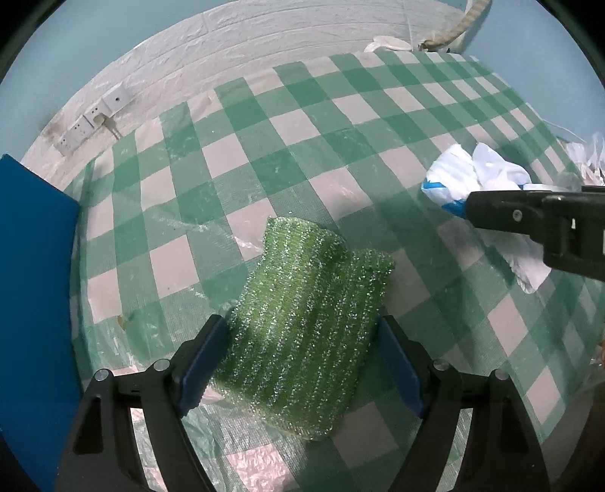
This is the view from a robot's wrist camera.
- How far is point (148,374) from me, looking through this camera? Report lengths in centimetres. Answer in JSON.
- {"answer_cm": 6.1}
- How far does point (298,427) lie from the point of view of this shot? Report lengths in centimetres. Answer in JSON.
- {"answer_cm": 9.0}
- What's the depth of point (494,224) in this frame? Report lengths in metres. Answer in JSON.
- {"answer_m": 0.081}
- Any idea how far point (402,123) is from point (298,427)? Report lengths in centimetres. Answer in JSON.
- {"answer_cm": 23.0}
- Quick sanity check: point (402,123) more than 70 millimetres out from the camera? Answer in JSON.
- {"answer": true}
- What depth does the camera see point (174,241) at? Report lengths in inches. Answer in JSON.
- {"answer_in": 5.4}
